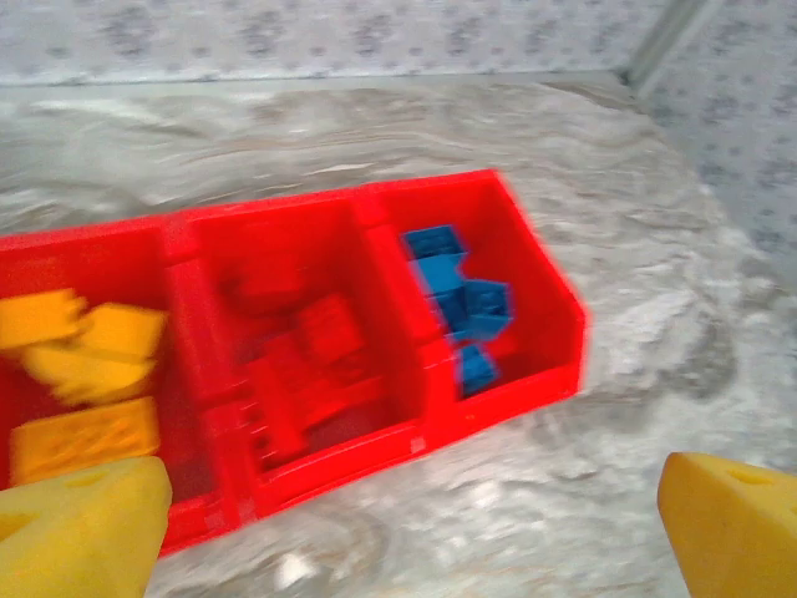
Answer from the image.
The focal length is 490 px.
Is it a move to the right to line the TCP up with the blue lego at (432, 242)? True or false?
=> true
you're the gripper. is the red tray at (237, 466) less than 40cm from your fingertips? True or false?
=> true
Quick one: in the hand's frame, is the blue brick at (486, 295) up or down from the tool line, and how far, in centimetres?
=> 8.5cm down
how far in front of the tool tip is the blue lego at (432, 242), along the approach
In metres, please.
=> 0.319m
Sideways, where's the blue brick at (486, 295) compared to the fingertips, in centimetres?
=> 5.7cm right
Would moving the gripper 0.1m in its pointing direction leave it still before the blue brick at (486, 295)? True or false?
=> true
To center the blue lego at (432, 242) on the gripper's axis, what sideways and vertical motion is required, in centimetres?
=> 1.8cm right / 6.0cm down
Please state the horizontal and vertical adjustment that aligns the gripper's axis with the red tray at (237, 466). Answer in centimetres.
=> 8.7cm left / 10.9cm down
